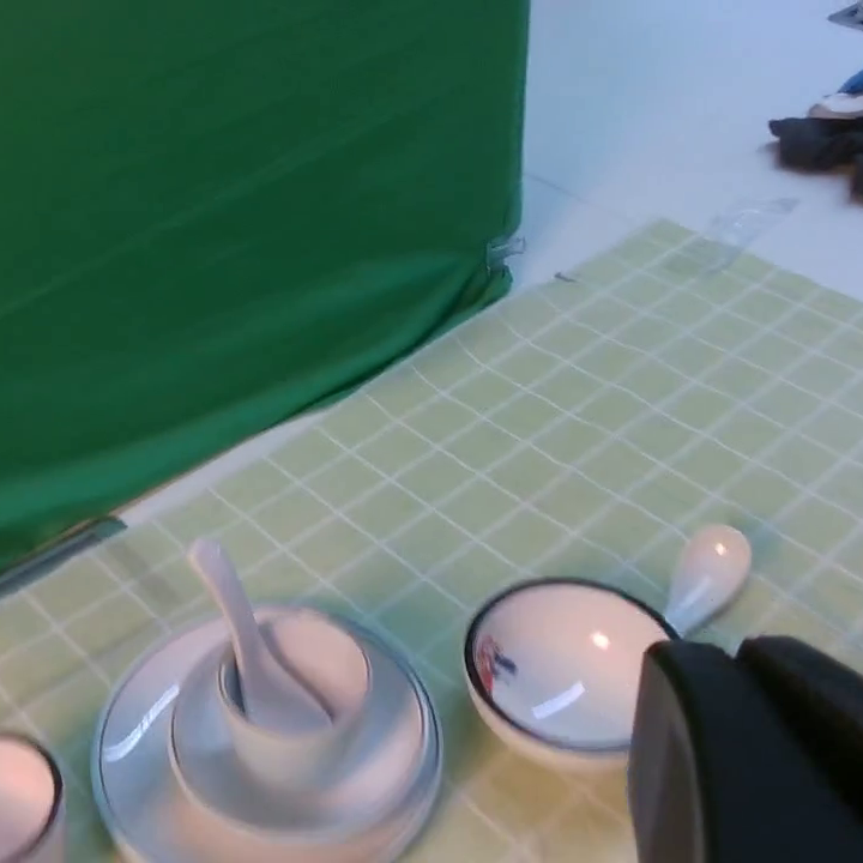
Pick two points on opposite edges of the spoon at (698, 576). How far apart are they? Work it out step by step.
Real size: about 3.8 cm
Opposite edges: (677, 564), (733, 596)
Size in pixels = sqrt((733 - 677)^2 + (596 - 564)^2) = 64 px
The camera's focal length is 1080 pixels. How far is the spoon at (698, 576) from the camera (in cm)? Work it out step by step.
Depth = focal length * real size / size in pixels = 1080 * 3.8 / 64 = 64.1 cm
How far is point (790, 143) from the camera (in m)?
0.960
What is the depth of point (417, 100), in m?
0.703
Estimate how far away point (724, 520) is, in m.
0.681
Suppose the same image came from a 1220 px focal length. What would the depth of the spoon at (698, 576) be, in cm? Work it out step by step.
Depth = focal length * real size / size in pixels = 1220 * 3.8 / 64 = 72.4 cm
